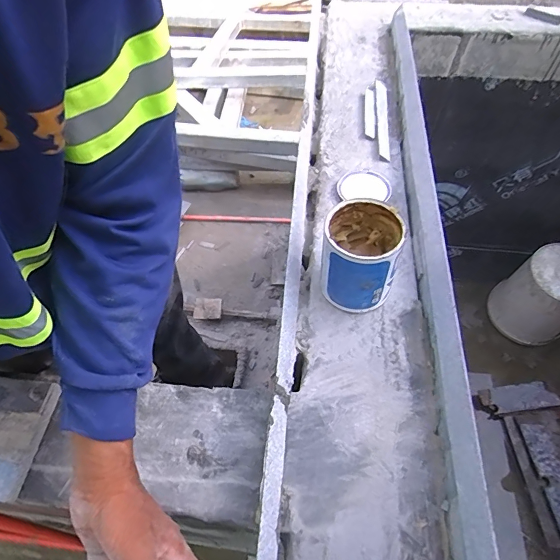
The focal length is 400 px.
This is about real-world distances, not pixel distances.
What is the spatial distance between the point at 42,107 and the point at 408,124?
0.680 m

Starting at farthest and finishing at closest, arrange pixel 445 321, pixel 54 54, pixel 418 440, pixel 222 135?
pixel 222 135
pixel 445 321
pixel 418 440
pixel 54 54

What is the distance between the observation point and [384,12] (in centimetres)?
105.0

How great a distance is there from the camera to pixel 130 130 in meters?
0.287

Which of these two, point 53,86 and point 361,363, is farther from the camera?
point 361,363

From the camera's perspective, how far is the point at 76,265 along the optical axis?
33.3cm

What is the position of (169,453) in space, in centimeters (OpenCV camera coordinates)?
(-13.0, 20.3, 47.3)

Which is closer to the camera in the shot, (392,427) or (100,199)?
(100,199)

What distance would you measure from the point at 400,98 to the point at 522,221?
1133mm

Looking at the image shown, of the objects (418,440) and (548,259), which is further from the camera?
(548,259)

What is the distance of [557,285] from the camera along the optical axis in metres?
1.532

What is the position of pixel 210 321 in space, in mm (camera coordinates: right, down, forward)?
(-251, 149, 1448)

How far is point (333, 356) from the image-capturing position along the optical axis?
0.536m

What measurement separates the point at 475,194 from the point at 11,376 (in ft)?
5.040

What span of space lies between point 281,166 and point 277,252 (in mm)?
425

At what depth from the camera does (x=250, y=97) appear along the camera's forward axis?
269.2 centimetres

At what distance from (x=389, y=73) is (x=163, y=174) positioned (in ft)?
2.509

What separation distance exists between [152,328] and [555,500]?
161.4 cm

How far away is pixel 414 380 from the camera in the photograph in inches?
20.29

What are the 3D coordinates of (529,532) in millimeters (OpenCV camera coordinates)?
(842, 854, 1363)

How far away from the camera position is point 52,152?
24.3 centimetres

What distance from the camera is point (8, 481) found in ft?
1.440

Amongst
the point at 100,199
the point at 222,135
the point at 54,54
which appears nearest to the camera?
the point at 54,54
